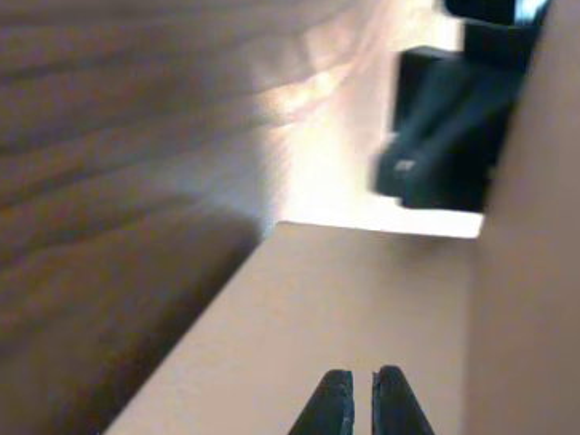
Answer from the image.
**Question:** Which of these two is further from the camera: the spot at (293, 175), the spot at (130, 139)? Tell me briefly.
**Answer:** The spot at (293, 175) is the farther one.

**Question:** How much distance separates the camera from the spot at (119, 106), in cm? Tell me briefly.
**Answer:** Close to 16.7 cm.

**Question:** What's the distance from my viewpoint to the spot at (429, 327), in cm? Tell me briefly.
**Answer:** 17.0 cm or so.

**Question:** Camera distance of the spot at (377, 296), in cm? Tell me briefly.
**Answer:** It's about 18.8 cm away.

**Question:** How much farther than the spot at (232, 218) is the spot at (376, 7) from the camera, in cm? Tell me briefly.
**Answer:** Roughly 23.1 cm.

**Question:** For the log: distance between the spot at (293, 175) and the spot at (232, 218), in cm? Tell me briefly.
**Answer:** Just about 7.7 cm.

